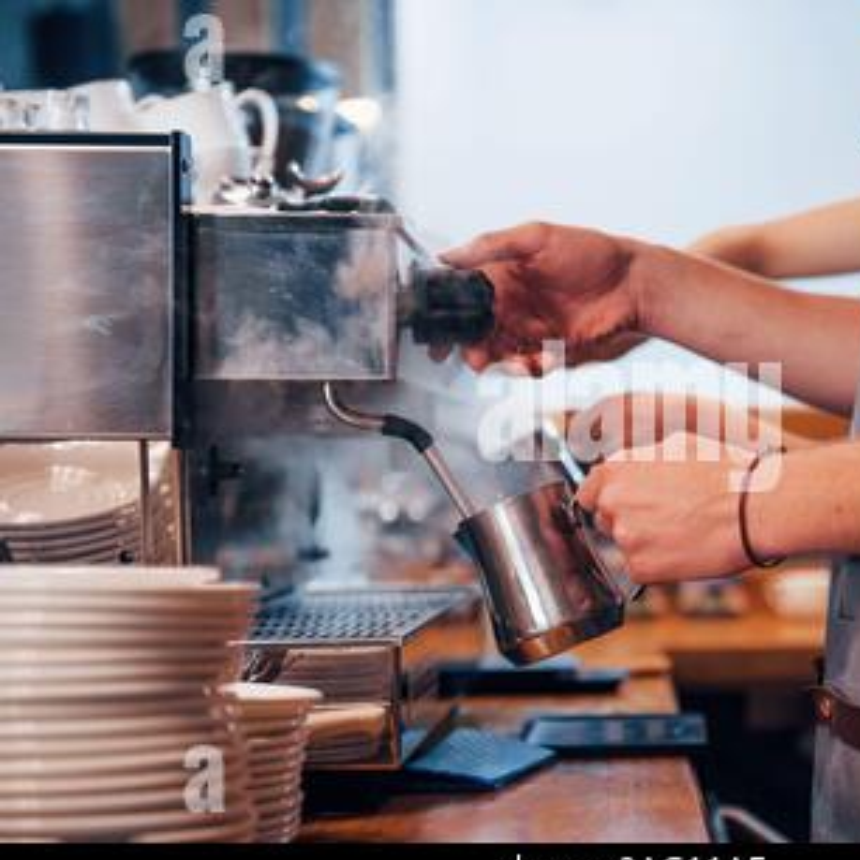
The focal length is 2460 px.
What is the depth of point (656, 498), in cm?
157.8
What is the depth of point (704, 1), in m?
1.965
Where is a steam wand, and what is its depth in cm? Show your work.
Location: (406, 437)
Edges: (324, 386), (473, 507)
Size in pixels = sqrt((473 - 324)^2 + (507 - 386)^2) = 192 px
Physical size: about 12.8 cm
Depth = focal length * physical size / size in pixels = 2460 * 12.8 / 192 = 164.0 cm
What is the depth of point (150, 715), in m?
1.341
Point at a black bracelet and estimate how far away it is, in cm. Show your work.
Location: (746, 512)
Edges: (754, 566), (760, 453)
Size in pixels = sqrt((760 - 754)^2 + (566 - 453)^2) = 113 px
Physical size: about 7.0 cm
Depth = focal length * physical size / size in pixels = 2460 * 7.0 / 113 = 152.4 cm
